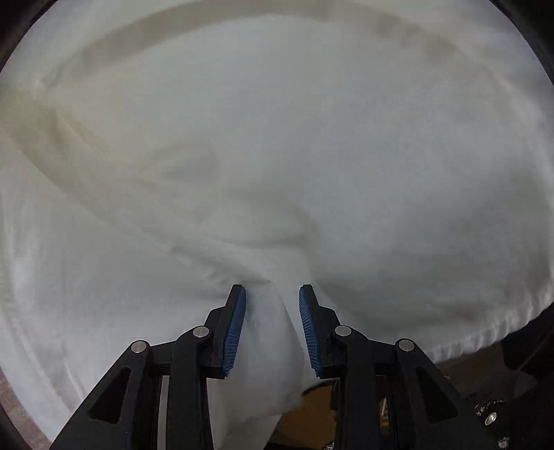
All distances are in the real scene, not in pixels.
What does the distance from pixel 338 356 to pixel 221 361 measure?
4.3 cm

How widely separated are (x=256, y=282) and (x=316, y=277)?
39 millimetres

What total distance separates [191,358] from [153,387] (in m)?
0.022

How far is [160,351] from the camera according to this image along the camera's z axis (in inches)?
2.64

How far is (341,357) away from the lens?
0.068m

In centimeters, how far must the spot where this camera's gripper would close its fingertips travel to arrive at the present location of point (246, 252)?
3.0

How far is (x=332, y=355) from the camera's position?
0.069 metres

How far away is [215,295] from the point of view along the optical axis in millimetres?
130

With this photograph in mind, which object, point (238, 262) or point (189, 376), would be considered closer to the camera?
point (189, 376)

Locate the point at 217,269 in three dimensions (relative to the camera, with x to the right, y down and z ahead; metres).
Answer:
(-0.038, 0.024, 0.138)

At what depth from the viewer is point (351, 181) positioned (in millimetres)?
123

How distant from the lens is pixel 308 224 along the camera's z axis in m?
0.135

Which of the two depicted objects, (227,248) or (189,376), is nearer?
(189,376)

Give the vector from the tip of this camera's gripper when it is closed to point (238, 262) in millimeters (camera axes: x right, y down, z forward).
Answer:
(-23, -16, 8)

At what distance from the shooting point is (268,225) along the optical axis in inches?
5.47

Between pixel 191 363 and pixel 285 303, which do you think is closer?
pixel 191 363

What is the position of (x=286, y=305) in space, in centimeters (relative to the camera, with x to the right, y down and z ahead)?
(0.8, 4.5, 12.8)

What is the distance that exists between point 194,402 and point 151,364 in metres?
0.028

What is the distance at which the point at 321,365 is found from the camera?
65 mm

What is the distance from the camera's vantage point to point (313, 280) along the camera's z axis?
134 mm

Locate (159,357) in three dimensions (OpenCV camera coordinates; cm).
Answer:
(-4.5, 4.8, 6.4)

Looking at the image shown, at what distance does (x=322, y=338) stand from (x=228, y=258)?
8.5cm

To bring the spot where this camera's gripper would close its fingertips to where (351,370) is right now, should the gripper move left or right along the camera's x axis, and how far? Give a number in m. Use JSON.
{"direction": "right", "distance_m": 0.026}
